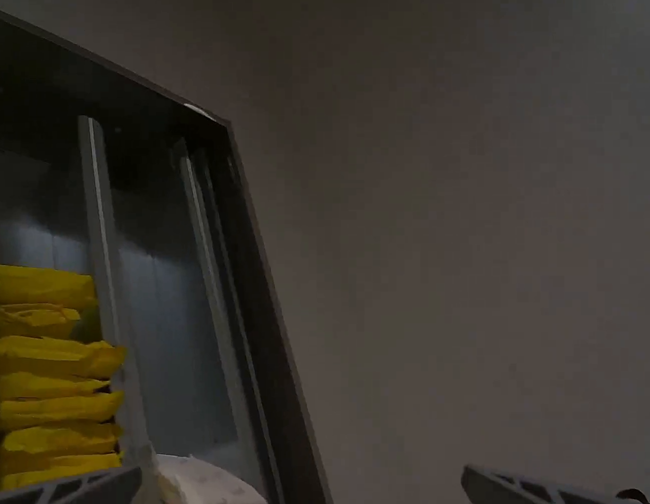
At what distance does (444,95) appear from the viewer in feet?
2.441

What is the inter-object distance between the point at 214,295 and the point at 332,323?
247mm

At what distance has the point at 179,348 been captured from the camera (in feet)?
1.524

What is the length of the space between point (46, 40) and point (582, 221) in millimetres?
611

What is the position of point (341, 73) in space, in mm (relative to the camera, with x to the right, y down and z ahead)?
(29, -299, 842)

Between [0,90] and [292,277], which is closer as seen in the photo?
[0,90]

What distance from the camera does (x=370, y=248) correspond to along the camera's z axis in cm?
73.5

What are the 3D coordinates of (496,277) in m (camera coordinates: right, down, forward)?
(0.226, 0.030, 0.641)

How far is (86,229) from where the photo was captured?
377 millimetres

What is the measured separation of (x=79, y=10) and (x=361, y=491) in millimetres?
634

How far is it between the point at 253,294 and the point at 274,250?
187mm

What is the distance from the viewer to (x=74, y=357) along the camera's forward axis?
29.9 centimetres

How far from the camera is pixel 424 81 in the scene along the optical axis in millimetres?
765

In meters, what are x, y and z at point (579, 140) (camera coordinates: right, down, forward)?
(0.327, -0.149, 0.635)

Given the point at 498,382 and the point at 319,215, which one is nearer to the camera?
the point at 498,382

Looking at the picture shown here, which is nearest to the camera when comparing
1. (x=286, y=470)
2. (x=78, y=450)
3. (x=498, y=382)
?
(x=78, y=450)

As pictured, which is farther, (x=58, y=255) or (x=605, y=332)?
(x=605, y=332)

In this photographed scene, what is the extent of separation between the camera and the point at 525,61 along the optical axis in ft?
2.277

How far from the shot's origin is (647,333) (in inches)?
21.17

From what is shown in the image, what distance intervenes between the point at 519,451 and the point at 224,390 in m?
0.381

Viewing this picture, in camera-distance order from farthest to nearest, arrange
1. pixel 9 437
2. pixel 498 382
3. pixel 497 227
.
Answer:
pixel 497 227 → pixel 498 382 → pixel 9 437

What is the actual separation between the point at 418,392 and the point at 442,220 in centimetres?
24.1

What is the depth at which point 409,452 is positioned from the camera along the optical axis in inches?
24.47
